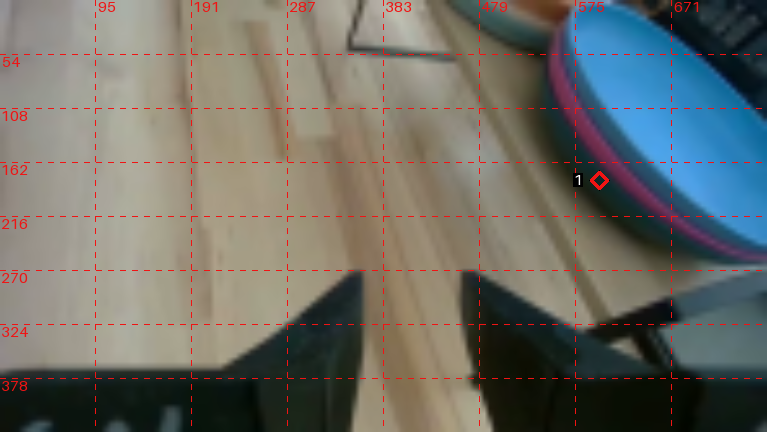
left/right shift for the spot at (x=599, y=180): Right by 11.2 centimeters.
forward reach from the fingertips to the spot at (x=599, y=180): 11.5 centimeters.
